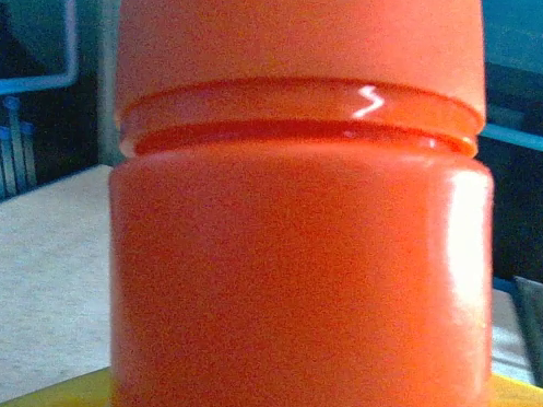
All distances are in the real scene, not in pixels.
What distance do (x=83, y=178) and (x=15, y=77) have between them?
0.587ft

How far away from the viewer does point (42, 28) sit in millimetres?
619

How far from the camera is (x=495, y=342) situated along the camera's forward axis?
0.487 m

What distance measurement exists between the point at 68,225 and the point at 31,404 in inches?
22.10

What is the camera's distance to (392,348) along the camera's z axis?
0.045m

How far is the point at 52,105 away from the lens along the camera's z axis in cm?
67.2

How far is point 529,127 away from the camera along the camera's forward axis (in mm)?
571

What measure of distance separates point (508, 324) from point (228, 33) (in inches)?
23.40

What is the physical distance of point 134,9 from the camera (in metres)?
0.053

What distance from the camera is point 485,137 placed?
59.5 centimetres

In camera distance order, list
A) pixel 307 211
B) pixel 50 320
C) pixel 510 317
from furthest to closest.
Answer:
pixel 510 317
pixel 50 320
pixel 307 211

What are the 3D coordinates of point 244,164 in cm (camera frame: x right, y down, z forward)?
(-0.3, -0.4, 4.5)

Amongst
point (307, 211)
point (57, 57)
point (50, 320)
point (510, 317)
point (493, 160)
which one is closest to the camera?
point (307, 211)

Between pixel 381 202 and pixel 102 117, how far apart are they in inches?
31.66

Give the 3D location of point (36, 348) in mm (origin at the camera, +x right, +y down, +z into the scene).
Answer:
(-210, 130, 382)

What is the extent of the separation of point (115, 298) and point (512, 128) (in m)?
0.644

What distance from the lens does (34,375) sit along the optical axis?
13.98 inches

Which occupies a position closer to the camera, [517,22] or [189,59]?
[189,59]

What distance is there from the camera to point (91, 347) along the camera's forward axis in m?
0.392

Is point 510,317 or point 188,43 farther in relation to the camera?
point 510,317

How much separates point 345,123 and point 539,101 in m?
0.634

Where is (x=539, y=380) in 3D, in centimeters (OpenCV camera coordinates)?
(29.2, 19.2, 44.0)
